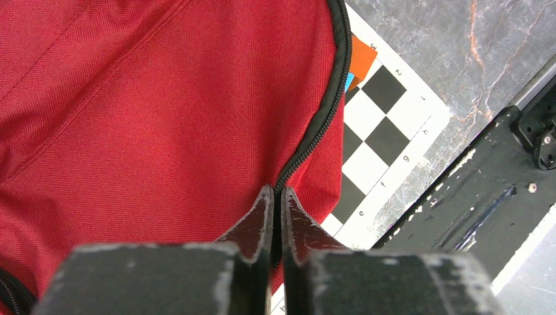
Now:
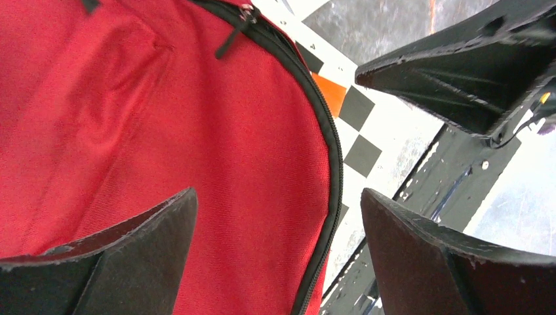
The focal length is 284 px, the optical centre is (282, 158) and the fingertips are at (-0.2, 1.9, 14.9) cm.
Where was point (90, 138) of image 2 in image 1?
[109, 17]
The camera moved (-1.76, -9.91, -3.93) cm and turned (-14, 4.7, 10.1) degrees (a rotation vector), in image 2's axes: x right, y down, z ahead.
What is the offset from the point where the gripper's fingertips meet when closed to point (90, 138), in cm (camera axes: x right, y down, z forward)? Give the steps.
Match in image 1: (109, 17)
Lens distortion: small
With the camera's turn undone = (109, 17) rotated by (14, -4.7, -10.1) degrees = (7, -51)
Shift in y = -51 − 138 = -189 px
Pixels from centre = -51 − 158 = -209 px
Depth = (focal length × move down − pixels from centre × move ahead) ÷ shift = (284 × (-9.91) − (-209) × (-3.93)) ÷ (-189) = (-2814.44 − 821.37) ÷ (-189) = -3635.81 ÷ (-189) = 19.2 cm
Right of the camera ≈ -13.2 cm
Down from the camera ≈ -1.3 cm
Offset = (right, down, depth) − fingertips = (-13.2, -1.3, 19.2) − (-0.2, 1.9, 14.9) = (-13.0, -3.2, 4.3) cm
Between the fingers? no
